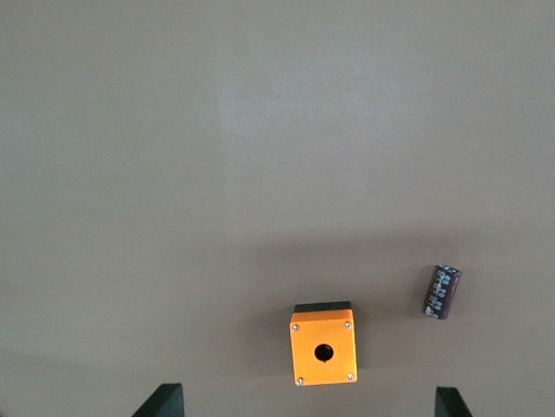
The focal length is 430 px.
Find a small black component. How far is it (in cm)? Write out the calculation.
Position in the image: (442, 292)
Edge pixels: (432, 317), (449, 267)
Size in pixels = √((449 - 432)² + (317 - 267)²) = 53 px
Real size ≈ 6.5 cm
Distance = focal length · real size / size in pixels = 430 · 6.5 / 53 = 52.7 cm
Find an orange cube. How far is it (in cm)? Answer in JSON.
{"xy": [324, 351], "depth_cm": 50.5}
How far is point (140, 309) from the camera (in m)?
0.538
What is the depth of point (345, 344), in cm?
48.5
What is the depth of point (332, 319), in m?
0.483
